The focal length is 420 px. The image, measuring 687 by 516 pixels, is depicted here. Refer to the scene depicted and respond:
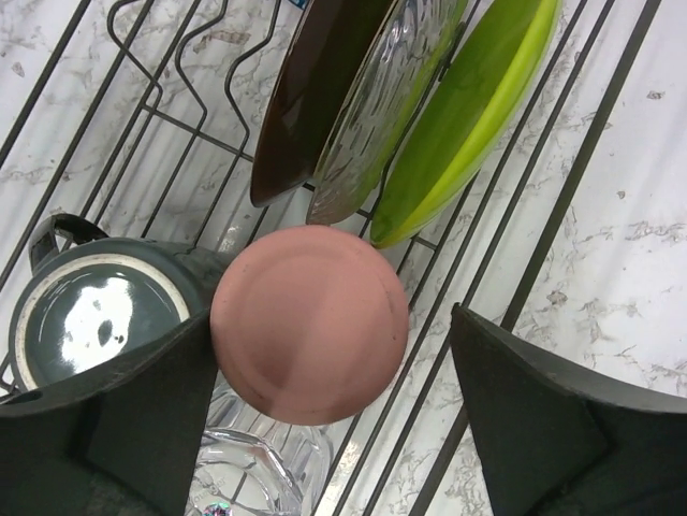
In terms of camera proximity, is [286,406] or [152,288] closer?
[286,406]

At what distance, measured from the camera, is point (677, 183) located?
27.9cm

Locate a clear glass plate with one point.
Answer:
(381, 106)

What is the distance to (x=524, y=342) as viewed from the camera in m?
0.108

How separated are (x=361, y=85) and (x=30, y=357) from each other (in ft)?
0.538

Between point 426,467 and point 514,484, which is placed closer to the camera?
point 514,484

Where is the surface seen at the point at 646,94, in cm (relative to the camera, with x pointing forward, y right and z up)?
(28.2, 20.8, 11.2)

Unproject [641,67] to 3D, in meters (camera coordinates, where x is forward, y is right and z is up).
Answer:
(0.284, 0.205, 0.131)

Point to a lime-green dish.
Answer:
[473,106]

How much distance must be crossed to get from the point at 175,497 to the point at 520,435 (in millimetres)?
87

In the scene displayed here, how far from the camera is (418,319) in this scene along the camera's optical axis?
0.904ft

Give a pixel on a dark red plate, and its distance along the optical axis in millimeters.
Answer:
[311,96], 146 millimeters

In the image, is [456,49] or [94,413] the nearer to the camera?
[94,413]

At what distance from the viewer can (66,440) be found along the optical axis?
65mm

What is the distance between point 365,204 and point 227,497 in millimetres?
182

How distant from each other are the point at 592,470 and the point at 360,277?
0.240 feet

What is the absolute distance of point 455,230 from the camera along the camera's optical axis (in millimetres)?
278

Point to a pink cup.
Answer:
[310, 321]

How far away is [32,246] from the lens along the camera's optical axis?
190 millimetres

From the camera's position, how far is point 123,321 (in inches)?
6.62

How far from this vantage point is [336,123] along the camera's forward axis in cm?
15.5
